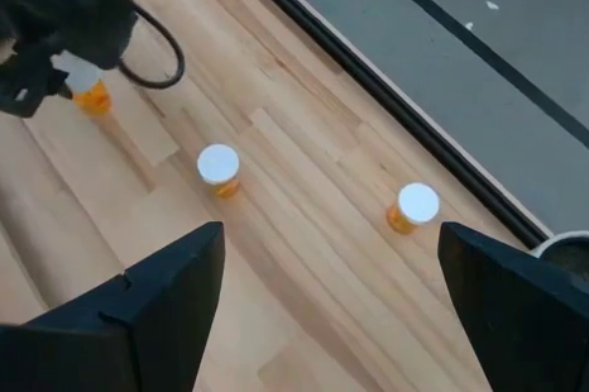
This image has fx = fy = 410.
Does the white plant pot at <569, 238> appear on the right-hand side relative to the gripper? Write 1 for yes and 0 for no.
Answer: 1
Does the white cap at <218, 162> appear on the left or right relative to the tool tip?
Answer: left
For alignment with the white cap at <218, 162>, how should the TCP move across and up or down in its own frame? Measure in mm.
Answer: 100 mm left, 100 mm down
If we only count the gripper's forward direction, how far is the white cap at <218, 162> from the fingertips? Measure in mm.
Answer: about 332 mm
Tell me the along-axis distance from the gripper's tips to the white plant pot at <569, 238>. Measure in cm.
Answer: about 23.0 cm
